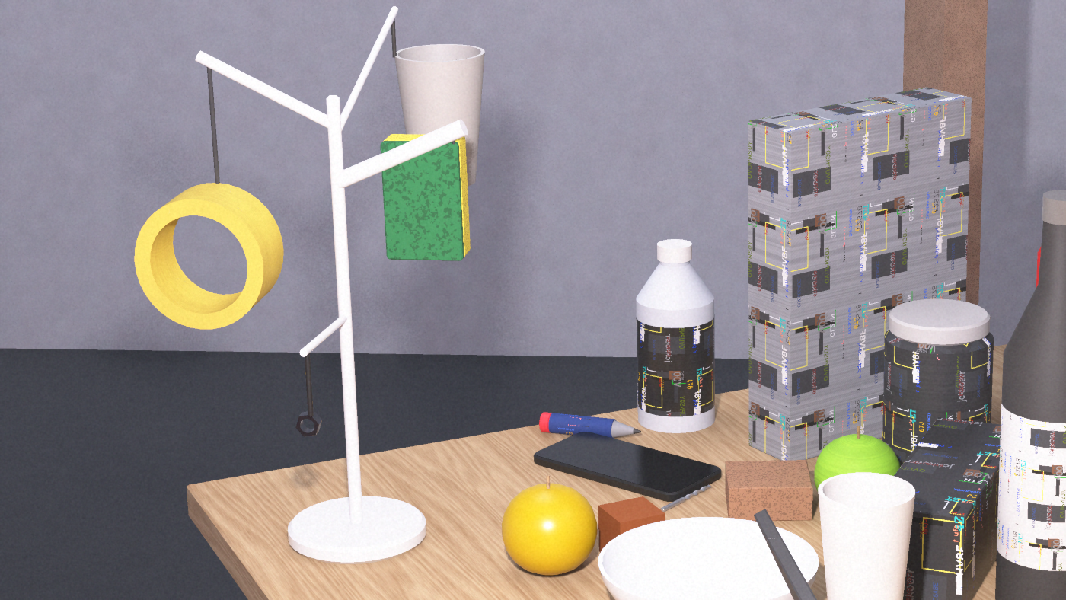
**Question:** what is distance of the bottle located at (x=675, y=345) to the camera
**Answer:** 1.98 meters

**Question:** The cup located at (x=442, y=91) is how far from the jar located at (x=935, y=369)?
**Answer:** 0.45 meters

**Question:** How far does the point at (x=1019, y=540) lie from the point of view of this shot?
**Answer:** 1.62 meters

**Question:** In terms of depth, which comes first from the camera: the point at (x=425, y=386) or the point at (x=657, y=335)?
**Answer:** the point at (x=657, y=335)

